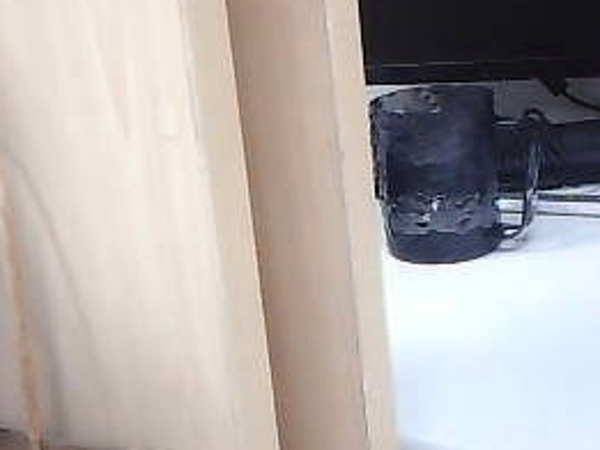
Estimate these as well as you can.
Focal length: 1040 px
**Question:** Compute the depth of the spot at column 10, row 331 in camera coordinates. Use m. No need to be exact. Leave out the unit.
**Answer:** 0.38

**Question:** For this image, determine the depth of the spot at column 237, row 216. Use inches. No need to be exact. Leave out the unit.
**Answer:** 12

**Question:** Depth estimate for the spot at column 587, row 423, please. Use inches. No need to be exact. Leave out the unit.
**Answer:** 18

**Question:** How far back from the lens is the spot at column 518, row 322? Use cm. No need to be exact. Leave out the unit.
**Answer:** 55

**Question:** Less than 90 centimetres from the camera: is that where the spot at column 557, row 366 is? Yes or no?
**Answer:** yes

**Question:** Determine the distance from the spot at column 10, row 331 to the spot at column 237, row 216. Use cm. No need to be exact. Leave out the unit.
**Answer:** 12

